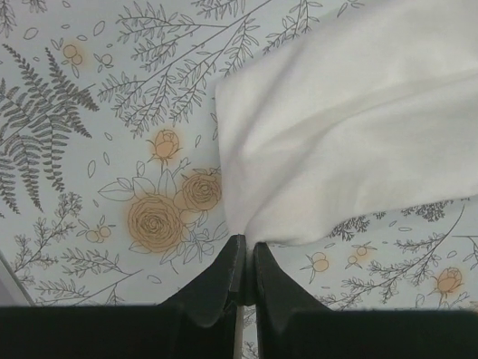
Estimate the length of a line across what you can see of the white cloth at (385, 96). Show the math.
Real size ≈ 11.5 cm
Edge pixels: (360, 9), (416, 204)
Size in the image = √((416 - 360)² + (204 - 9)²) = 203 px
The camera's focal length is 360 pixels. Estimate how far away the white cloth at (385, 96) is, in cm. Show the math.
Depth = focal length × real size / size in the image = 360 × 11.5 / 203 = 20.4 cm
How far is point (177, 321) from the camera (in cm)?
3.3
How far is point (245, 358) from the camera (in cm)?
11.6
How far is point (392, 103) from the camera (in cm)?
19.9
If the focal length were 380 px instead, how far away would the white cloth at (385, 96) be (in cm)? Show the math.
Depth = focal length × real size / size in the image = 380 × 11.5 / 203 = 21.5 cm
